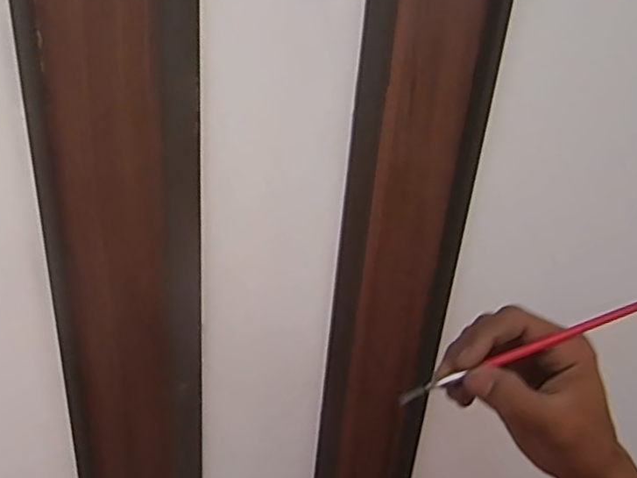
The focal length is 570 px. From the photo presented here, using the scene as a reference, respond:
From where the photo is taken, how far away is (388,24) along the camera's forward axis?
0.374m

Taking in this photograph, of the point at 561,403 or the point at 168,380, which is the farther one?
the point at 168,380

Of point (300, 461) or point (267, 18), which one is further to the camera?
point (300, 461)

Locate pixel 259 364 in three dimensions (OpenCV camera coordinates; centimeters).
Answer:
(-4.9, 10.4, 47.6)

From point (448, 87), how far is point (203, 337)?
265mm

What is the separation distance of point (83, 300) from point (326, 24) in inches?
9.96

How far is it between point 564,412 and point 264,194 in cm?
23.9

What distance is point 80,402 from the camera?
0.449 m

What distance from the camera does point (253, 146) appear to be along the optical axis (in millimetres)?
388

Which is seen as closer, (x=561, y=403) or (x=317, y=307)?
(x=561, y=403)

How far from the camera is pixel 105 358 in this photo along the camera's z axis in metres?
0.442

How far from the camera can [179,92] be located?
1.194ft

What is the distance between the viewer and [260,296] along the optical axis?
0.449 metres

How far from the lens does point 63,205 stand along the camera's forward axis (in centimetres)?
37.7

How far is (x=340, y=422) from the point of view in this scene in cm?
52.9

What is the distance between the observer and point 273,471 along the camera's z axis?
54.1 centimetres

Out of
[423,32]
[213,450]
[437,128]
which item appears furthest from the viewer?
[213,450]

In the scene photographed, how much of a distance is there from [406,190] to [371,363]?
0.165 meters

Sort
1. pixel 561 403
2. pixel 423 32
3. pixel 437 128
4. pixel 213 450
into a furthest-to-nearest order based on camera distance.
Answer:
1. pixel 213 450
2. pixel 437 128
3. pixel 423 32
4. pixel 561 403

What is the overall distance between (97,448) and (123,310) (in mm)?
131

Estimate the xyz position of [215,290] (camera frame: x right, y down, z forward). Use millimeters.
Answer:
(-77, 39, 434)

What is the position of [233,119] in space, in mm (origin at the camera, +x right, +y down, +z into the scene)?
(-56, -78, 376)

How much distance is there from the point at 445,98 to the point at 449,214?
9.4 cm
